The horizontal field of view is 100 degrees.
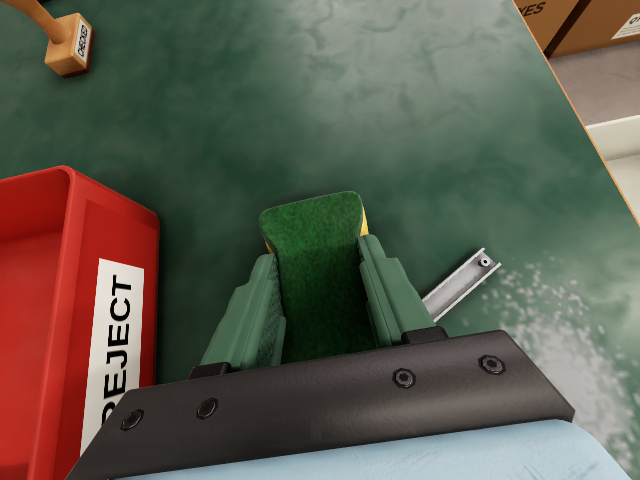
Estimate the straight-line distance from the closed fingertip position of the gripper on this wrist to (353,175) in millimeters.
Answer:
83

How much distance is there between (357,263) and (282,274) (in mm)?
40

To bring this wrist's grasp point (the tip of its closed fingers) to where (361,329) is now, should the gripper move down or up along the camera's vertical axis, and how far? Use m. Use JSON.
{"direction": "down", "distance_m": 0.030}

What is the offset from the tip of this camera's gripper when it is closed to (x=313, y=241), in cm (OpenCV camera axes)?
(-0.4, -1.4, -0.3)

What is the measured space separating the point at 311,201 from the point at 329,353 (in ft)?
0.274

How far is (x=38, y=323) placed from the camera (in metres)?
0.196

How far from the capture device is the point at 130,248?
0.172m

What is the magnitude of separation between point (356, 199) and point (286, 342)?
0.280ft

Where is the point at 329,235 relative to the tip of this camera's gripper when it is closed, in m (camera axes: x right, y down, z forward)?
(0.005, -0.017, -0.004)

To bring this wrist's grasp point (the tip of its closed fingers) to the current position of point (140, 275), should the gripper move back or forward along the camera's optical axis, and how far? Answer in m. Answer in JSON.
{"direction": "forward", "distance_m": 0.023}

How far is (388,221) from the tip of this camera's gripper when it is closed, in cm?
6.5

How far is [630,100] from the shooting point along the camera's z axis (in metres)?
0.975

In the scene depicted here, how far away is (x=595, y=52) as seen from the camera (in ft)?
3.446

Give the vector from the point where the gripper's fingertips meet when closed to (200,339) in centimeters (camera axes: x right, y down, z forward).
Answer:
(-8.1, 5.2, 2.7)

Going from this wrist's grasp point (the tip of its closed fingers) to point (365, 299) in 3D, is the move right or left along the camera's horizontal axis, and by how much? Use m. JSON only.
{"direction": "right", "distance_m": 0.023}

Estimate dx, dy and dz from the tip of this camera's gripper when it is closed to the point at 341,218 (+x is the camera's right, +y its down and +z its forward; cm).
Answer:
(1.2, -2.7, -0.3)

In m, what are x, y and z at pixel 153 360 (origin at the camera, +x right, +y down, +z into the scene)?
(-0.108, 0.079, 0.174)

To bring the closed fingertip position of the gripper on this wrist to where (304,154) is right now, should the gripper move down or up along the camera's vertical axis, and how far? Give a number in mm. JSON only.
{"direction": "up", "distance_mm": 83}

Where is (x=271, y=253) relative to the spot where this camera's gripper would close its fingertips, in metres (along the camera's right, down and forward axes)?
(-0.029, -0.007, 0.004)

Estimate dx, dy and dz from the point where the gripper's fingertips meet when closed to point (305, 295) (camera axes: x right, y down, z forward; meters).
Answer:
(-0.008, 0.015, -0.012)
